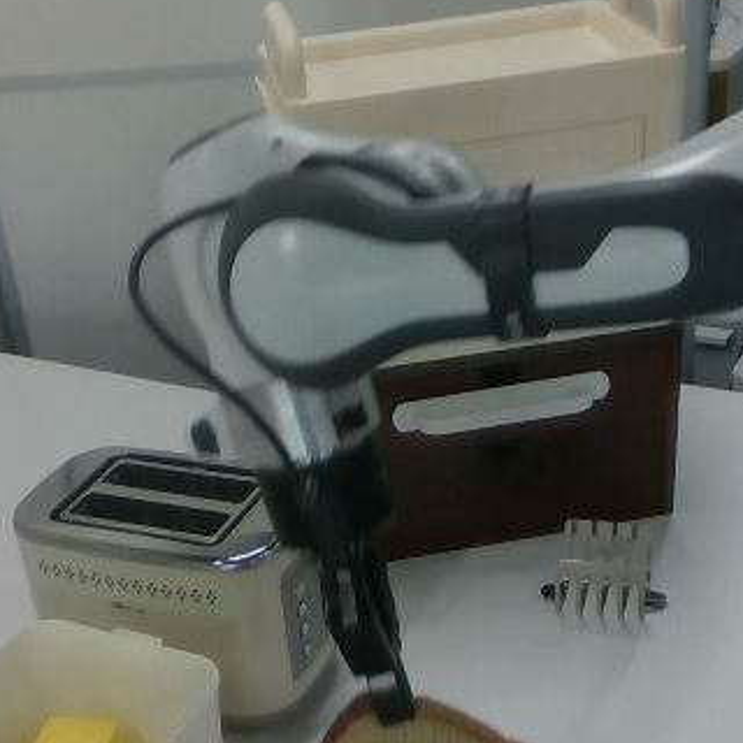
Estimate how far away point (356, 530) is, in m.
0.806
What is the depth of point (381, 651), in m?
0.814
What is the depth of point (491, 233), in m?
0.616
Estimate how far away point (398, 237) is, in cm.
62.9
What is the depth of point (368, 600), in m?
0.821
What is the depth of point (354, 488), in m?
0.801
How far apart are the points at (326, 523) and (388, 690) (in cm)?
11.8
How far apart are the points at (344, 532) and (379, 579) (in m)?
0.042
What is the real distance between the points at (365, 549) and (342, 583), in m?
0.044
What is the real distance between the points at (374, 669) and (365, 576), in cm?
5.6
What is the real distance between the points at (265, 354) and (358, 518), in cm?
16.3
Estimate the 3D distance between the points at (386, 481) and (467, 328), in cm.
20.1
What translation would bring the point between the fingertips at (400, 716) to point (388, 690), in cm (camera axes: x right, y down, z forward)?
-0.8, -1.9, -2.4
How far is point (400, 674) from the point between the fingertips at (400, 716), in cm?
3.4
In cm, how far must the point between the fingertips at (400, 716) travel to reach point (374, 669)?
5.9
